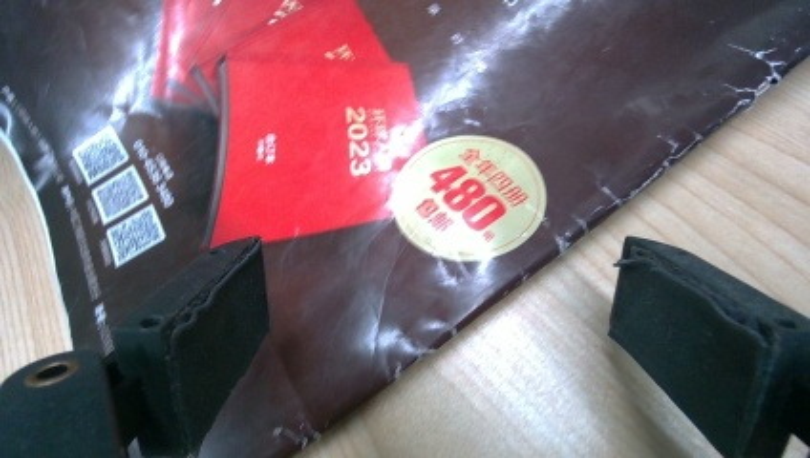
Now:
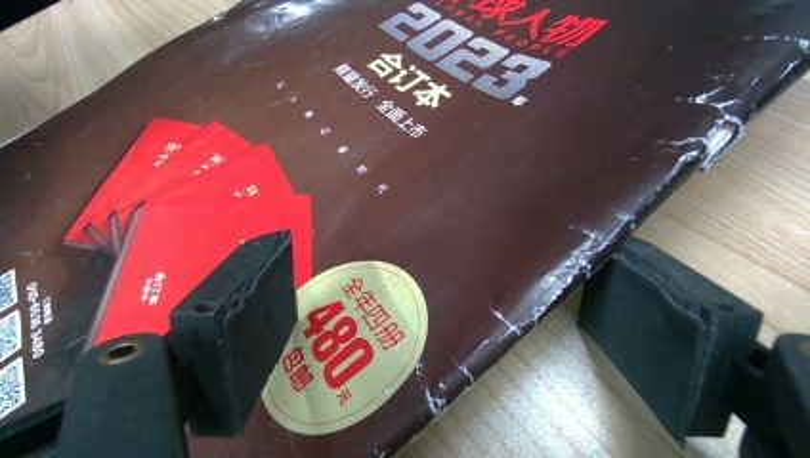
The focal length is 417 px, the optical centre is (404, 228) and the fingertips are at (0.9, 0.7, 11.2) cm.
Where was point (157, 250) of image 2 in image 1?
[260, 113]
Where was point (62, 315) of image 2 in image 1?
[183, 171]
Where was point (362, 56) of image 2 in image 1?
out of view
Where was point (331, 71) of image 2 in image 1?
out of view
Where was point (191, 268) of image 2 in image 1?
[301, 131]
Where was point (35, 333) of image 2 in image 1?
[159, 186]
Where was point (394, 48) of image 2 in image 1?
out of view
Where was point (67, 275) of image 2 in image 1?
[173, 133]
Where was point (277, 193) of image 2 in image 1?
[373, 58]
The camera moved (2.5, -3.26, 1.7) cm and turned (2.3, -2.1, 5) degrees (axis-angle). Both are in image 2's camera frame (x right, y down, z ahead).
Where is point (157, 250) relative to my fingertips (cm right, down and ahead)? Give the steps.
In image 1: (260, 113)
Lens distortion: small
With the camera's turn undone = (260, 113) rotated by (-2.3, 2.1, -5) degrees = (270, 144)
Shift in x = 270 - 157 = 113 px
Pixels from centre = 270 - 404 = -134 px
Depth = (focal length · move right - pixels from centre · move ahead) / shift = (417 · 2.5 - (-134) · 1.7) / 113 = (1042.5 - (-227.8)) / 113 = 1270.3 / 113 = 11.2 cm
Right of the camera = (x - centre x) · depth / focal length = (157 - 404) · 11.2 / 417 = -6.6 cm
Down from the camera = (y - centre y) · depth / focal length = (250 - 228) · 11.2 / 417 = 0.6 cm
Offset = (right, down, depth) - fingertips = (-6.6, 0.6, 11.2) - (0.9, 0.7, 11.2) = (-7.5, -0.1, 0.0) cm
Is that point where the fingertips would close? no
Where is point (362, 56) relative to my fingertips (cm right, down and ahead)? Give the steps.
In image 1: out of view, so can't triangulate
Depth by eye ≈ 16.6 cm
Right of the camera = (x - centre x) · depth / focal length = (362 - 404) · 16.6 / 417 = -1.7 cm
Down from the camera = (y - centre y) · depth / focal length = (56 - 228) · 16.6 / 417 = -6.8 cm
Offset = (right, down, depth) - fingertips = (-1.7, -6.8, 16.6) - (0.9, 0.7, 11.2) = (-2.6, -7.5, 5.4) cm
Is that point where the fingertips would close? no
